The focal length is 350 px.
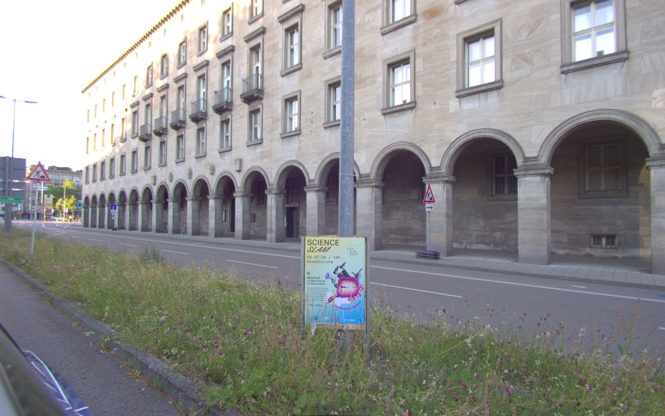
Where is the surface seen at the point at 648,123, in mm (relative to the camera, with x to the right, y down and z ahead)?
(9566, -2415, 10292)

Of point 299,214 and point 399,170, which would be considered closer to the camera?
point 399,170

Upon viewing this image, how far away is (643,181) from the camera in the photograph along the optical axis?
509 inches

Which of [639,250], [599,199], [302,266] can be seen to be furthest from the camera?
[599,199]

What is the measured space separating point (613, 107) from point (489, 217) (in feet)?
22.1

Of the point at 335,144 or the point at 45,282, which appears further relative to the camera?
the point at 335,144

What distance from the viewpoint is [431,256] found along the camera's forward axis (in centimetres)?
1364

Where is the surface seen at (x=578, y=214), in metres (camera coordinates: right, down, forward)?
(10.33, 0.31, 14.19)

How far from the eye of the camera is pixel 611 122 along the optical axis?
11.3 meters

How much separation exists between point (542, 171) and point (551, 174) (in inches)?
21.6

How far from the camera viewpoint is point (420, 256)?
1400 centimetres

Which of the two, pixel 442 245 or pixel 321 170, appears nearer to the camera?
pixel 442 245

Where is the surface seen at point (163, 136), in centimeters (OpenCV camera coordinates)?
(-1562, -653, 3304)

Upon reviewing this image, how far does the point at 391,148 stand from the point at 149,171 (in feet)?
93.2

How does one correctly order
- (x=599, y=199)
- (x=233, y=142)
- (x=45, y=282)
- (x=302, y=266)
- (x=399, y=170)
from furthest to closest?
(x=233, y=142), (x=399, y=170), (x=599, y=199), (x=302, y=266), (x=45, y=282)

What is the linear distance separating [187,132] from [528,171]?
2646 centimetres

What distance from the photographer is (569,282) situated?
9.71m

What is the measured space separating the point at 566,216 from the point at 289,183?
1758 centimetres

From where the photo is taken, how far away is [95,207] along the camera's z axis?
46.4 meters

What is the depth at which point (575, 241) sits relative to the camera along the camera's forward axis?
14.2m

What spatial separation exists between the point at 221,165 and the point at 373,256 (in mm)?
15711

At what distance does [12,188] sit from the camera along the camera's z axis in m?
22.9

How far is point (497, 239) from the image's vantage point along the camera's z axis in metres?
16.2
